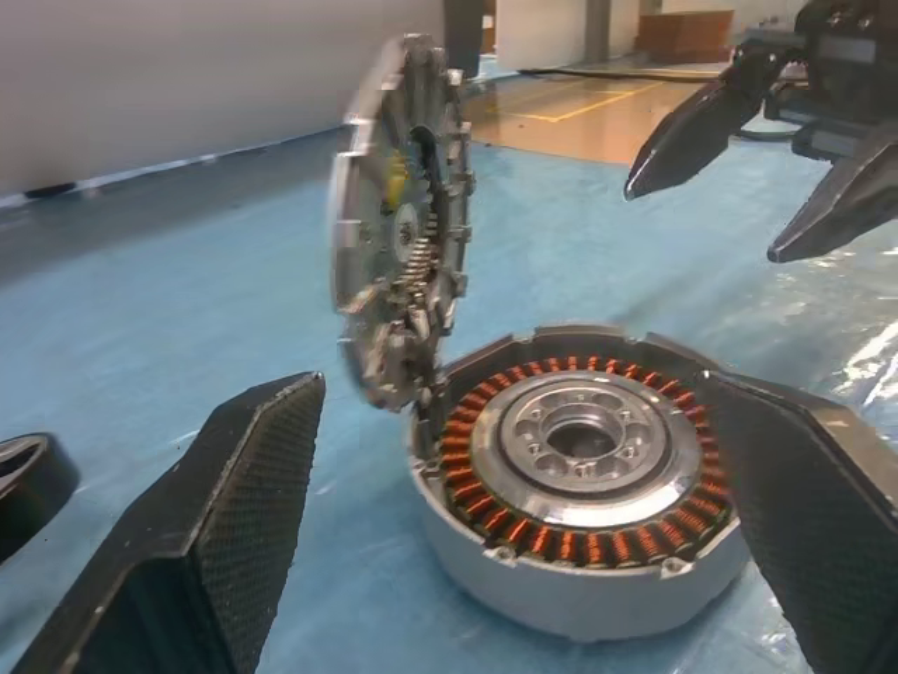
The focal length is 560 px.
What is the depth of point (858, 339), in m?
0.23
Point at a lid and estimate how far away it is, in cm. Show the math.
Location: (403, 181)
Edge pixels: (384, 407), (413, 36)
Size in the image = sqrt((413 - 384)**2 + (407 - 36)**2) = 372 px
True size ~ 7.9 cm
Distance = focal length * true size / size in the image = 560 * 7.9 / 372 = 11.9 cm
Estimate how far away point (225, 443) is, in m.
0.07
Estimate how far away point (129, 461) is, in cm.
19.9
